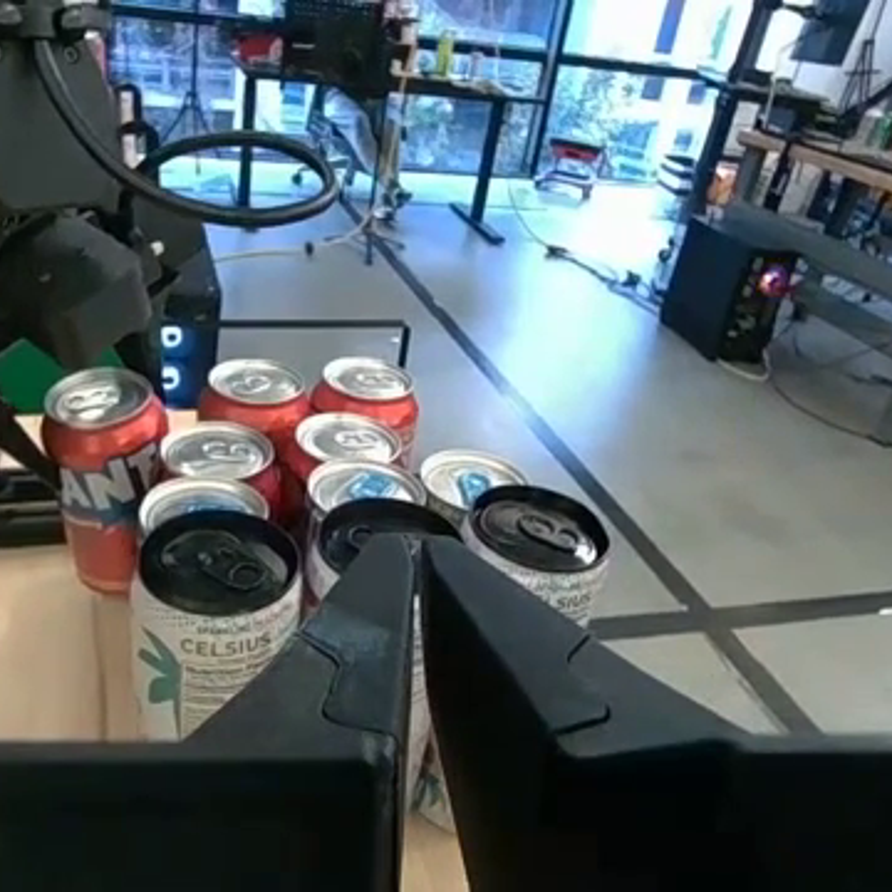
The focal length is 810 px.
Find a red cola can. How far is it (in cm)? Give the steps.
Pixel: (256, 397)
Edge pixels: (209, 379), (306, 417)
Span in pixels = √((306 - 209)² + (417 - 379)²) = 104 px
Real span ≈ 5.8 cm
Distance = focal length · real span / span in pixels = 810 · 5.8 / 104 = 45.2 cm
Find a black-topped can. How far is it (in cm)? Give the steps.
Pixel: (533, 531)
Edge pixels: (482, 497), (602, 580)
Span in pixels = √((602 - 482)² + (580 - 497)²) = 146 px
Real span ≈ 5.5 cm
Distance = focal length · real span / span in pixels = 810 · 5.5 / 146 = 30.5 cm
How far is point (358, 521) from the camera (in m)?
0.297
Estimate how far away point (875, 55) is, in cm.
336.7
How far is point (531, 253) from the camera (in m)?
4.314
